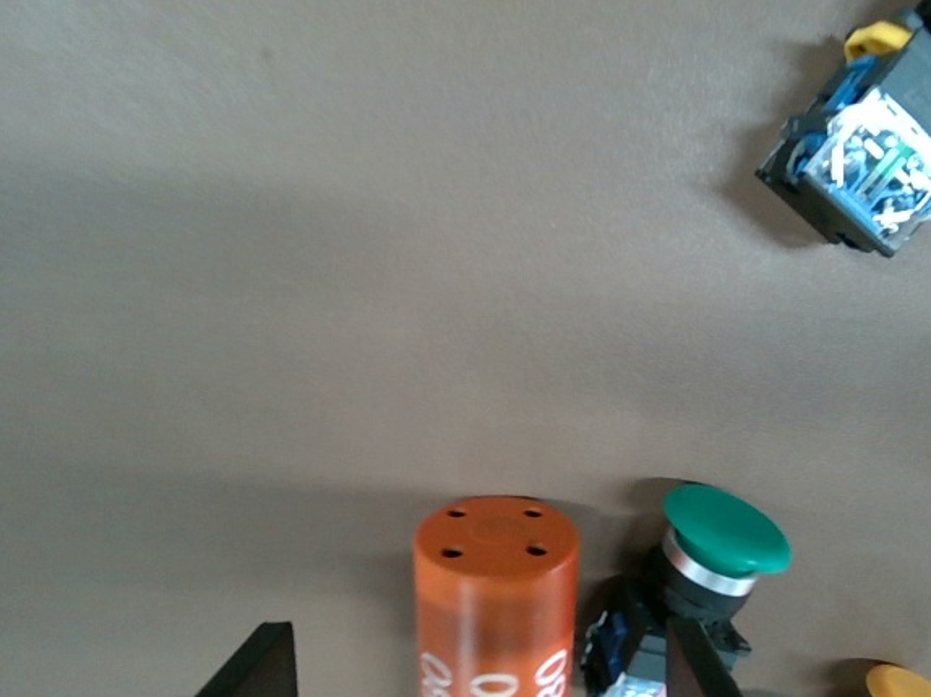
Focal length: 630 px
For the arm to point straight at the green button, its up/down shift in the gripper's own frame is 1.9 cm up.
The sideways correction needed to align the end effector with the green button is 6.5 cm to the right.
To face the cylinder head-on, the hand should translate 0.3 cm to the right and 0.2 cm down.
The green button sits 17.2 cm from the camera.
